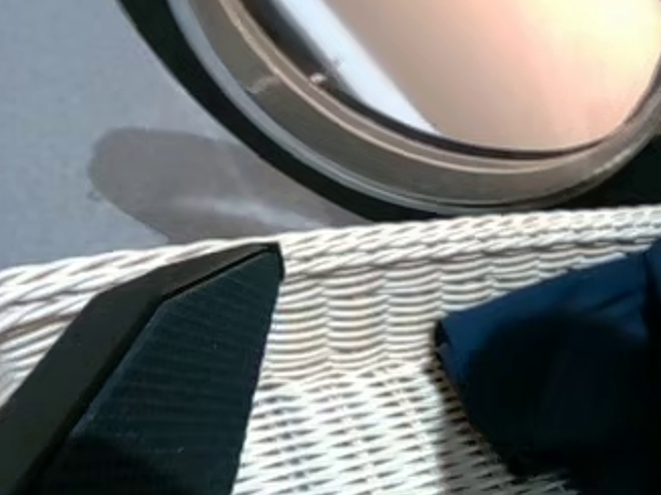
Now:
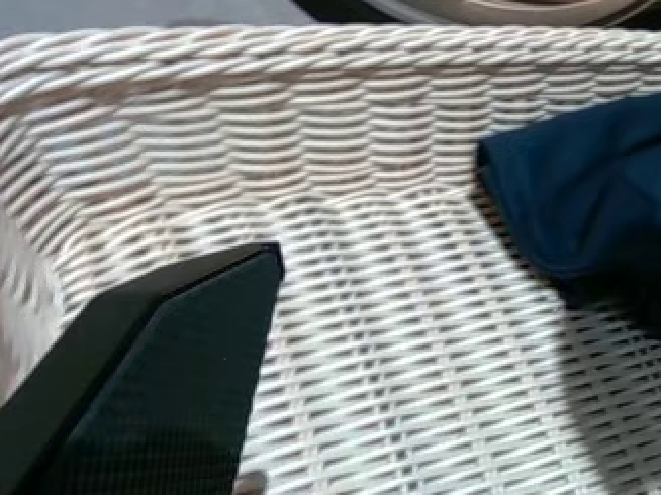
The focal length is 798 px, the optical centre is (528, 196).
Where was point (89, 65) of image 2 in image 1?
[70, 294]
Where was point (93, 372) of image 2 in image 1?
on the gripper
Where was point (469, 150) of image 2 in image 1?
[424, 329]
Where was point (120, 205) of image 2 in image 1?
hidden
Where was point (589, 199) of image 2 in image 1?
[533, 376]
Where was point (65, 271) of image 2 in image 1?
hidden
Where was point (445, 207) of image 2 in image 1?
[399, 384]
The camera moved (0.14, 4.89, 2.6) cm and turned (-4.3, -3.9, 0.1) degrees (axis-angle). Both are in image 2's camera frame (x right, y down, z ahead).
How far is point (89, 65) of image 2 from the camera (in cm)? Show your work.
In image 1: (70, 294)
Lens distortion: small
Without the rotation = (70, 294) rotated by (4.3, 3.9, -0.1) degrees = (142, 232)
Disparity in y = 232 - 65 = 167 px
Pixels from centre = 232 - 196 = 36 px
Depth = (focal length * move down - pixels from centre * move ahead) / disparity = (798 * 4.89 - 36 * 2.6) / 167 = (3902.22 - 93.6) / 167 = 3808.62 / 167 = 22.8 cm
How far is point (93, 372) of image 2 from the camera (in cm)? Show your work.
In image 1: it moves with the camera, so can't triangulate
Depth by eye: about 7.2 cm
